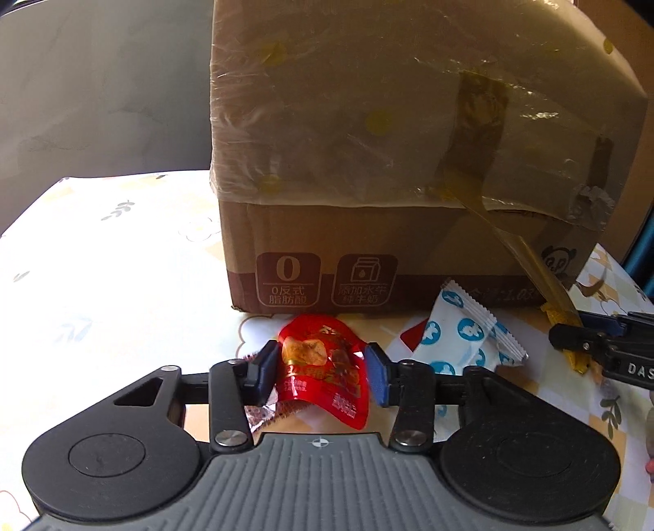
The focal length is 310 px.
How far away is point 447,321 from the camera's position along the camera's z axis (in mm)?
157

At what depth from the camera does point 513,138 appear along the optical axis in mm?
121

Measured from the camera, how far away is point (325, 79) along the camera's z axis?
0.103 m

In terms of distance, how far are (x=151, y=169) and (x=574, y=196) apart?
4.088ft

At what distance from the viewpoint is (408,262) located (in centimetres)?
17.3

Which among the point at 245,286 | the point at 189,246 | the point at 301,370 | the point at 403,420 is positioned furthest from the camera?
the point at 189,246

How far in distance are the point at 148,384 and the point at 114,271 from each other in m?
0.180

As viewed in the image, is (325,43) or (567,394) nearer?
(325,43)

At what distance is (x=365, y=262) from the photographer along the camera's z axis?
17.1 centimetres

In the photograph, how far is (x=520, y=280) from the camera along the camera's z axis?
0.196 metres

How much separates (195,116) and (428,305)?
1.239 meters

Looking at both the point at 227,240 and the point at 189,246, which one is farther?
the point at 189,246

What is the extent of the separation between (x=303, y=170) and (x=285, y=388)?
0.312 ft

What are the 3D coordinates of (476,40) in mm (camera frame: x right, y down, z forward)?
(66, -100, 89)

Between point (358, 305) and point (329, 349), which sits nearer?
point (329, 349)

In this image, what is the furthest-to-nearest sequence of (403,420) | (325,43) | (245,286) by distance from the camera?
(245,286) > (325,43) > (403,420)

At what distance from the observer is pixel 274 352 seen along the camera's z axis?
13.3 centimetres

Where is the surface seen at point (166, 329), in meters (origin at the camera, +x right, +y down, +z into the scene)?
(-0.101, 0.035, 0.179)

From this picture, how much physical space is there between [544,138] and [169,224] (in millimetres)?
308

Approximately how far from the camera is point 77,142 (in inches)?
26.54

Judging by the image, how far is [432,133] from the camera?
120 millimetres

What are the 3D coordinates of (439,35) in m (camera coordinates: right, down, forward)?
(0.048, -0.098, 0.089)

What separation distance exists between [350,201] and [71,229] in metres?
0.311
